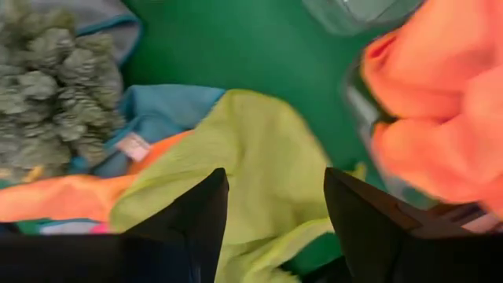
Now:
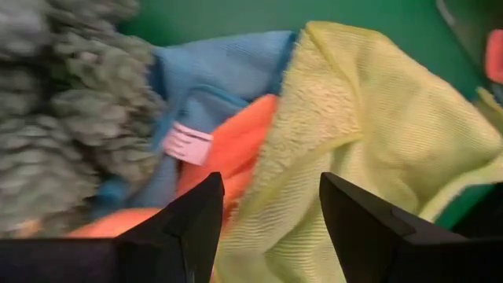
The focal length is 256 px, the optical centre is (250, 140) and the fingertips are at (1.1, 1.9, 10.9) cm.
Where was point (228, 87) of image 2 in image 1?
[171, 118]
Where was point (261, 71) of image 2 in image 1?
[196, 112]
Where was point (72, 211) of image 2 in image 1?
[57, 167]
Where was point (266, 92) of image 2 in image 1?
[192, 127]
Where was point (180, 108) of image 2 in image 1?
[136, 125]
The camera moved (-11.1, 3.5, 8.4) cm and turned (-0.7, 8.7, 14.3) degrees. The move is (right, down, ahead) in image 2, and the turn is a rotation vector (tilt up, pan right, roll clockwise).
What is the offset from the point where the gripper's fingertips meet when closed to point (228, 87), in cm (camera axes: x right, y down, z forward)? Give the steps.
Same point in image 1: (171, 118)
Lens distortion: small
Corrected for the turn = (171, 118) rotated by (0.7, -8.7, -14.3) degrees = (123, 140)
Disparity in x = 123 − 228 = -105 px
Pixels from centre = 123 − 250 = -127 px
Depth = (focal length × move right − pixels from centre × move ahead) / disparity = (256 × (-11.1) − (-127) × 8.4) / (-105) = (-2841.6 − (-1066.8)) / (-105) = -1774.8 / (-105) = 16.9 cm
Right of the camera = (x − centre x) × depth / focal length = (228 − 250) × 16.9 / 256 = -1.5 cm
Down from the camera = (y − centre y) × depth / focal length = (87 − 140) × 16.9 / 256 = -3.5 cm
From the fingertips = (right, down, depth) − fingertips = (-1.5, -3.5, 16.9) − (1.1, 1.9, 10.9) = (-2.6, -5.4, 6.0) cm
Between the fingers? no
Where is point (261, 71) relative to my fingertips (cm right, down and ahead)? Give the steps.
Same point in image 1: (196, 112)
Lens distortion: small
Corrected for the turn = (196, 112) rotated by (0.7, -8.7, -14.3) degrees = (148, 127)
Disparity in x = 148 − 261 = -113 px
Pixels from centre = 148 − 250 = -102 px
Depth = (focal length × move right − pixels from centre × move ahead) / disparity = (256 × (-11.1) − (-102) × 8.4) / (-113) = (-2841.6 − (-856.8)) / (-113) = -1984.8 / (-113) = 17.6 cm
Right of the camera = (x − centre x) × depth / focal length = (261 − 250) × 17.6 / 256 = 0.8 cm
Down from the camera = (y − centre y) × depth / focal length = (71 − 140) × 17.6 / 256 = -4.7 cm
From the fingertips = (right, down, depth) − fingertips = (0.8, -4.7, 17.6) − (1.1, 1.9, 10.9) = (-0.3, -6.6, 6.7) cm
Between the fingers? no
